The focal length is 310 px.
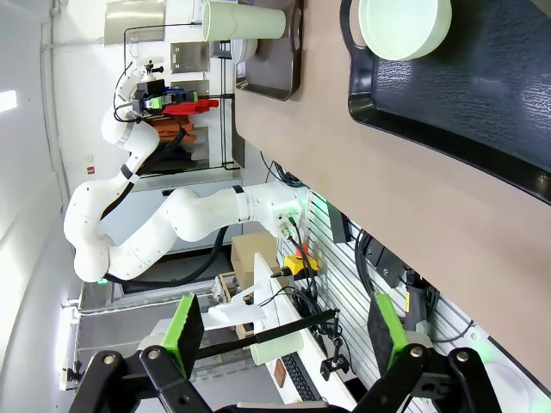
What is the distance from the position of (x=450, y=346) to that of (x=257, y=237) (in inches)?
109.51

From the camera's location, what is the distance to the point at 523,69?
17.9cm

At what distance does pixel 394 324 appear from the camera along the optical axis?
0.349 feet

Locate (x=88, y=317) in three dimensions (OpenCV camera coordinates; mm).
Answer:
(-2283, 1224, 3145)

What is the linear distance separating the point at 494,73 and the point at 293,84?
390 mm

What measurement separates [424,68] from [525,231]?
19.8 cm

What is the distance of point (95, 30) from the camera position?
328.6cm

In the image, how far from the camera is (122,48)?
3.529 m

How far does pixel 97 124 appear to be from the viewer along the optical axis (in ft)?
12.686

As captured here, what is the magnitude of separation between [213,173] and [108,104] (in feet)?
6.186

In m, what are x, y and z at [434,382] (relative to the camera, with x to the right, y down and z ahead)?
(0.053, 0.056, 0.085)

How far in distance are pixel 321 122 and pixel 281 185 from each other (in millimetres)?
455

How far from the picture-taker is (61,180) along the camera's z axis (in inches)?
149.49

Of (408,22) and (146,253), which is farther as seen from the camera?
(146,253)

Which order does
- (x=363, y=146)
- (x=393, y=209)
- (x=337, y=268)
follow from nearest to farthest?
(x=393, y=209)
(x=363, y=146)
(x=337, y=268)

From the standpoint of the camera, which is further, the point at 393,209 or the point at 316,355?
the point at 316,355

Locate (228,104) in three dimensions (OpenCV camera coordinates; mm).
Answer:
(-694, -1592, 4203)

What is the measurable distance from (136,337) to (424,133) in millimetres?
3560

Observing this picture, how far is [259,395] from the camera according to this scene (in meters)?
2.565

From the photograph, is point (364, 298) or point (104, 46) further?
point (104, 46)

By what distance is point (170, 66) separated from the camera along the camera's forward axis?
3845mm

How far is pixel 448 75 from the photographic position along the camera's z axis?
10.16 inches

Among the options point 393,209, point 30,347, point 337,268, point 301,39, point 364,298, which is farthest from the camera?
point 30,347
